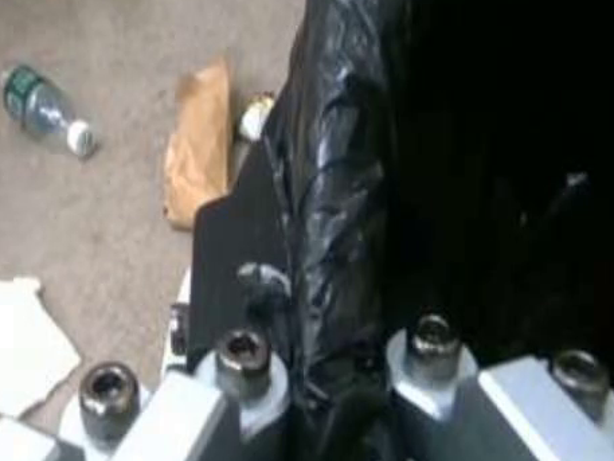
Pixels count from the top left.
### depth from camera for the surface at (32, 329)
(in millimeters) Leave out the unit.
639

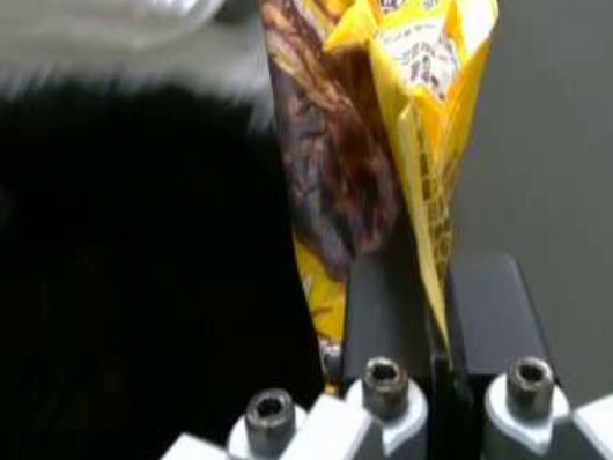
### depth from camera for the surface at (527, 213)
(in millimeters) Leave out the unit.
1355

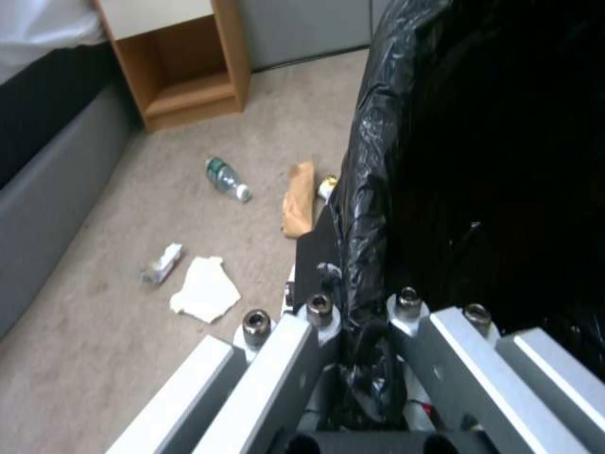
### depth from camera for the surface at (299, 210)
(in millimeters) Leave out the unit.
726

